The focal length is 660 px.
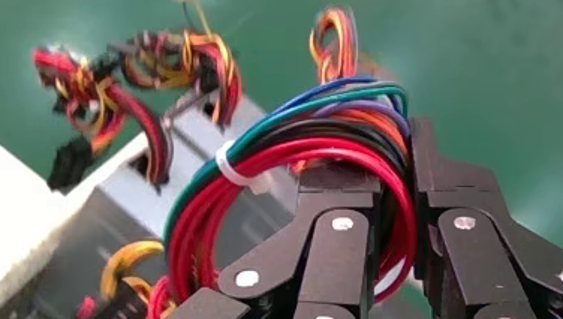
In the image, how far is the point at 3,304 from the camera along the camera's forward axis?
46.4 cm

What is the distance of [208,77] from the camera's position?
54.4cm

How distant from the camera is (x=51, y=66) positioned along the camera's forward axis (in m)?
0.467

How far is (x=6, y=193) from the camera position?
2.458ft

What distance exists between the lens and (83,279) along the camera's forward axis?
1.523ft
